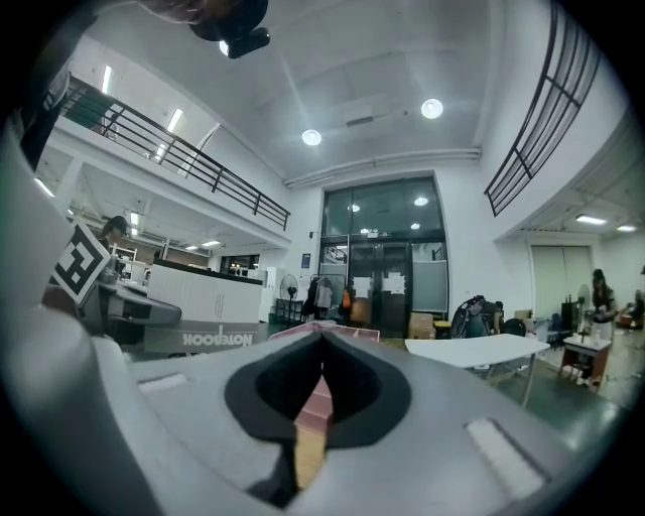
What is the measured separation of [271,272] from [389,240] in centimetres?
359.1

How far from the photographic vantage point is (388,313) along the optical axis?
11.367 ft

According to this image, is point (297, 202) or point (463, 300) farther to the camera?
point (297, 202)

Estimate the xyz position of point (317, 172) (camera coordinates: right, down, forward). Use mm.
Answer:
(-196, -2660, 4435)

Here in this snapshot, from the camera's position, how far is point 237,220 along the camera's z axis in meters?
3.26

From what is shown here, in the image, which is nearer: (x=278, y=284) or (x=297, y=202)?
(x=278, y=284)

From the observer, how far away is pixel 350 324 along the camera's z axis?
12.451 feet

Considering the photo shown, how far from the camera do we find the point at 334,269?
434.4cm

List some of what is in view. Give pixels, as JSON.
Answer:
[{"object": "organizer", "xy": [316, 398]}]

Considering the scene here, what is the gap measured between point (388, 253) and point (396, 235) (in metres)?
0.54

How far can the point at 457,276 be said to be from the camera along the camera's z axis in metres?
2.76

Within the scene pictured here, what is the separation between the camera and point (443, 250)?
3.24m

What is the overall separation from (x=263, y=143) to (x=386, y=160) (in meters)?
3.57

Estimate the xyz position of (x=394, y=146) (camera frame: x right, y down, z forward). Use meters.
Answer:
(1.942, -3.046, 3.426)

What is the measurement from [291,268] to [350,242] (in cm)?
194.0

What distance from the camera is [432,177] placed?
360.5cm

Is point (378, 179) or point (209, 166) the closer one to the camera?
point (209, 166)

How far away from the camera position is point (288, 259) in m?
4.74
